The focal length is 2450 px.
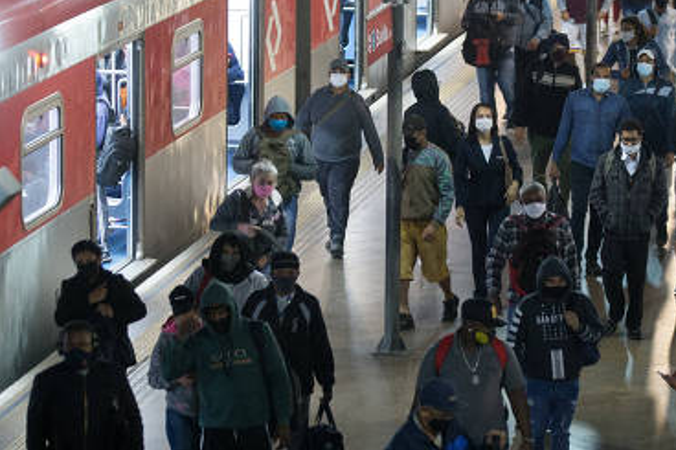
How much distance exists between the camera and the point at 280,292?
13287 millimetres

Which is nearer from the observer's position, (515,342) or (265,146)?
(515,342)

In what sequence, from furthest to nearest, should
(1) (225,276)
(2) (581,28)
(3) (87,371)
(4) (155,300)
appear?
(2) (581,28), (4) (155,300), (1) (225,276), (3) (87,371)

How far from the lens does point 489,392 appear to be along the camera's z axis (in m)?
12.4

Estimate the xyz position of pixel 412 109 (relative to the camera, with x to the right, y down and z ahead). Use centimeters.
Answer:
(56, -87, 1837)

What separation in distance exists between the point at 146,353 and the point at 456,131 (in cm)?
325

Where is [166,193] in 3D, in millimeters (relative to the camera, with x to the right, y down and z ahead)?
(-1306, -238, 18783)

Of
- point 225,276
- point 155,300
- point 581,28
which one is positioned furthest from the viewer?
point 581,28

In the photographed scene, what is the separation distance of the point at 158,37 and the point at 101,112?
3.07 feet

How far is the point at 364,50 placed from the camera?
24779 mm

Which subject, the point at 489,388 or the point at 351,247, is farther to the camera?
the point at 351,247

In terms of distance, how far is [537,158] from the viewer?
20205 millimetres

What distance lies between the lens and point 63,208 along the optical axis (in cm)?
1645

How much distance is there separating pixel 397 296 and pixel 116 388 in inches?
219

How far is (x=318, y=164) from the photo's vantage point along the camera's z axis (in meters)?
19.1

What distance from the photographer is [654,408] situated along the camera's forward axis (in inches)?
617

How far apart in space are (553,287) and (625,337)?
13.5ft

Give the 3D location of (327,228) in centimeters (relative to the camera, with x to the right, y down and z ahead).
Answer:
(-8, 3, 2069)

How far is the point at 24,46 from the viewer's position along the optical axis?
1540 centimetres

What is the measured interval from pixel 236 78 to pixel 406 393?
18.1 ft

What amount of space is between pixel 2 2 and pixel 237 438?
391 centimetres

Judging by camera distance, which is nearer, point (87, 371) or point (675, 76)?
point (87, 371)

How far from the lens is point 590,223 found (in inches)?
726
